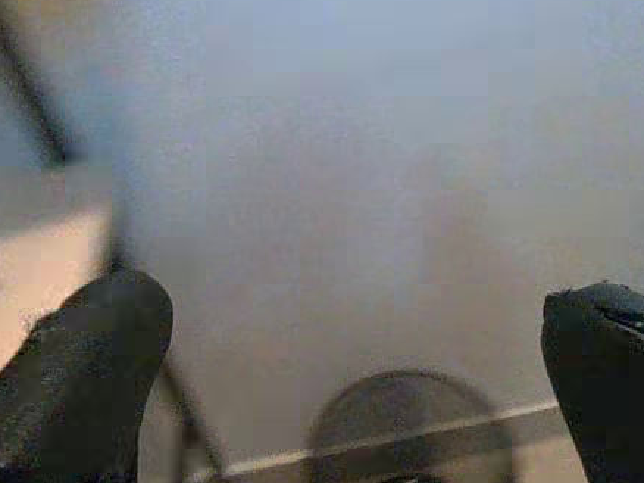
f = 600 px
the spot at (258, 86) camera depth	54 cm
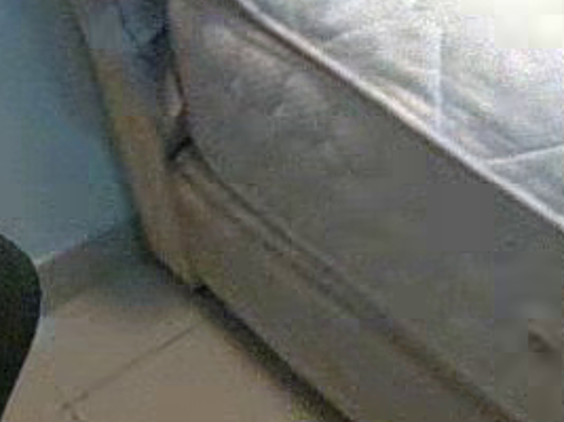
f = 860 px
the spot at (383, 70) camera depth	68 cm
